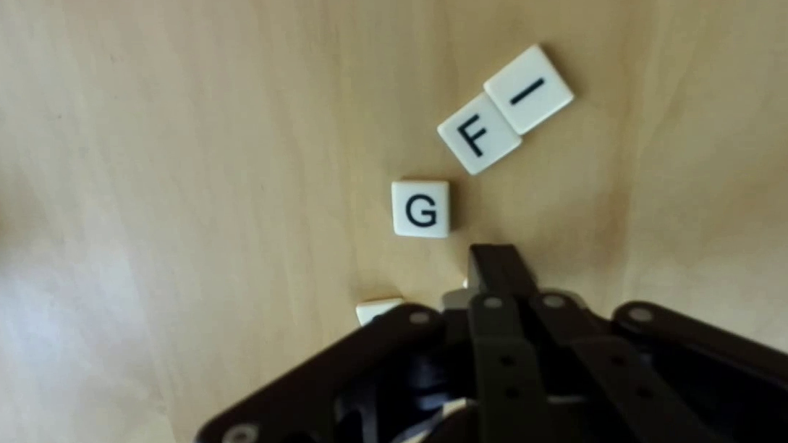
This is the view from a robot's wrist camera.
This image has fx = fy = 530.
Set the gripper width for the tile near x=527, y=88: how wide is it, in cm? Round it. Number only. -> 2
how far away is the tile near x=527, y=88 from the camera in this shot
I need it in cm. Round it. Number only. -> 15
